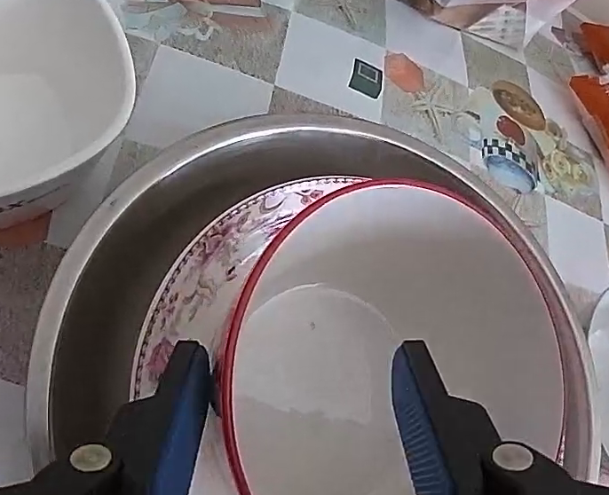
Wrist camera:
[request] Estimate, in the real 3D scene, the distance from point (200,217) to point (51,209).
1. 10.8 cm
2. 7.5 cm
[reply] 2. 7.5 cm
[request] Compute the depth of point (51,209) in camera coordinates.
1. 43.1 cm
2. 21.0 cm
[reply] 2. 21.0 cm
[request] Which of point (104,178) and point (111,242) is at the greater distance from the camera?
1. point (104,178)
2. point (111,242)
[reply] 1. point (104,178)
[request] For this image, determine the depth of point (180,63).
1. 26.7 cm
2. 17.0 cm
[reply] 1. 26.7 cm
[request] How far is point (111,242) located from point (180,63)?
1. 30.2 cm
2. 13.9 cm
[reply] 2. 13.9 cm
